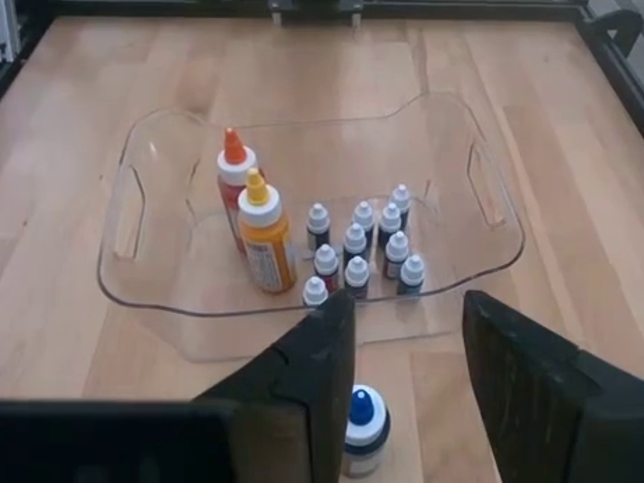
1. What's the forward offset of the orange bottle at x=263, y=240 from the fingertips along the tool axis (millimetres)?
199 millimeters.
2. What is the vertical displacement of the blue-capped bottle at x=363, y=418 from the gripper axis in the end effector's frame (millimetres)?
Down 106 millimeters.
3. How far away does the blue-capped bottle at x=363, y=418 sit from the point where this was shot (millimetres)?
230 millimeters.
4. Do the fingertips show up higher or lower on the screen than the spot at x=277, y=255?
Lower.
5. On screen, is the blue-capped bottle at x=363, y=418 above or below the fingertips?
Below.
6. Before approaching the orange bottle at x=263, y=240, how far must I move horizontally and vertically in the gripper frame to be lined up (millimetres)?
Left 80 millimeters, down 49 millimeters.
